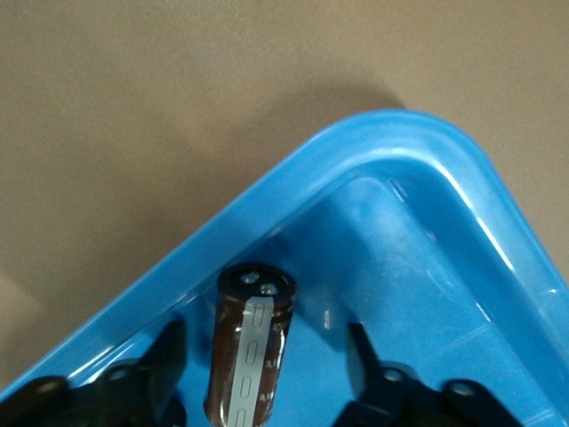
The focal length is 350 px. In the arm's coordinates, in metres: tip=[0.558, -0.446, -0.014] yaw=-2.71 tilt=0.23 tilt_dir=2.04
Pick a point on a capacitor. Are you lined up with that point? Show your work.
Capacitor: pixel (250, 348)
Where the gripper would land: (265, 347)
Offset right in the picture ≈ -0.002 m
Offset up in the picture ≈ 0.029 m
Picture right, in the arm's axes = (cos(yaw), sin(yaw)) = (cos(-2.71), sin(-2.71)) = (-0.908, -0.418)
Picture up, in the arm's axes = (-sin(yaw), cos(yaw)) = (0.418, -0.908)
Move = offset right * picture right + offset up * picture up = -0.002 * (-0.908, -0.418) + 0.029 * (0.418, -0.908) = (0.014, -0.025) m
Goal = tip + move = (0.558, -0.446) + (0.014, -0.025) = (0.572, -0.471) m
Length of the move = sqrt(0.014^2 + (-0.025)^2) = 0.029 m
Lined up (within 0.02 m)? 0.029 >= 0.02, so no
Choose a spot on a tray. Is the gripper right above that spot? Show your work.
Tray: pixel (400, 143)
Where the gripper would land: (265, 347)
Offset right in the picture ≈ 0.043 m
Offset up in the picture ≈ 0.099 m
Picture right, in the arm's axes = (cos(yaw), sin(yaw)) = (cos(-2.71), sin(-2.71)) = (-0.908, -0.418)
Picture up, in the arm's axes = (-sin(yaw), cos(yaw)) = (0.418, -0.908)
Move = offset right * picture right + offset up * picture up = 0.043 * (-0.908, -0.418) + 0.099 * (0.418, -0.908) = (0.002, -0.108) m
Goal = tip + move = (0.558, -0.446) + (0.002, -0.108) = (0.560, -0.554) m
Length of the move = sqrt(0.002^2 + (-0.108)^2) = 0.108 m
Lined up (within 0.02 m)? 0.108 >= 0.02, so no
